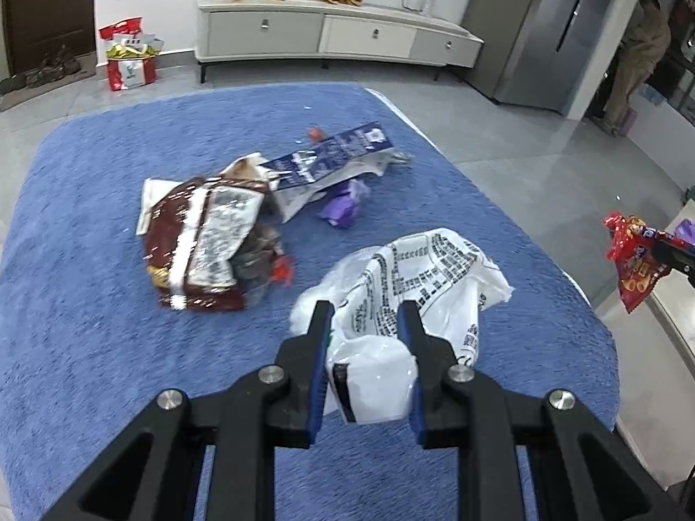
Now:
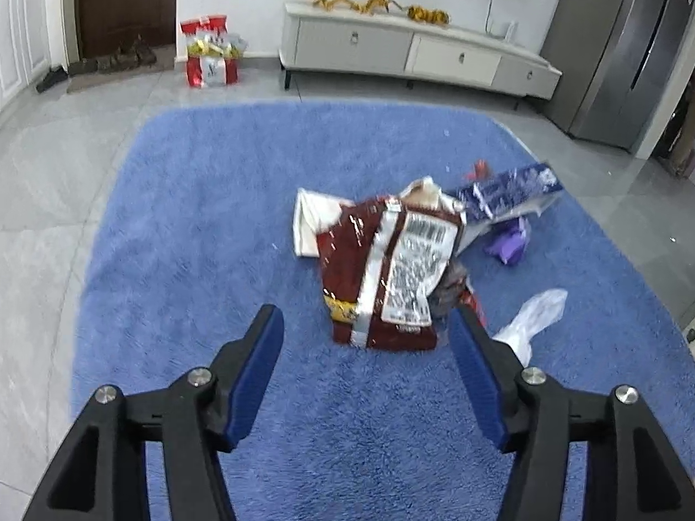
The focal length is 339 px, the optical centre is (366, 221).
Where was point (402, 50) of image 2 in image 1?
[314, 32]
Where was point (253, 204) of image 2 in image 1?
[115, 196]
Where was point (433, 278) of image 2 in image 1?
[237, 243]
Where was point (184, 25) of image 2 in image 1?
[103, 31]
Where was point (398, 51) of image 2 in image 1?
[310, 33]
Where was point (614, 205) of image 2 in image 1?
[545, 165]
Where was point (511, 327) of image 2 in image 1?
[319, 286]
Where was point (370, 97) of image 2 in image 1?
[285, 82]
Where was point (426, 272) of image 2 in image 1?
[232, 238]
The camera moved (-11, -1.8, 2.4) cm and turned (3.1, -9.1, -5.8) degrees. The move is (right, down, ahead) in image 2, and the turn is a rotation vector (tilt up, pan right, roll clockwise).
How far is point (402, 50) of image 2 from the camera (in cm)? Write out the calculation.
Same point in image 1: (314, 32)
Lens distortion: too large to triangulate
Depth by eye ≈ 160.3 cm
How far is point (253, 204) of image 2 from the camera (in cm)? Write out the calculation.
Same point in image 1: (115, 196)
Lens distortion: too large to triangulate
Depth by eye ≈ 30.5 cm
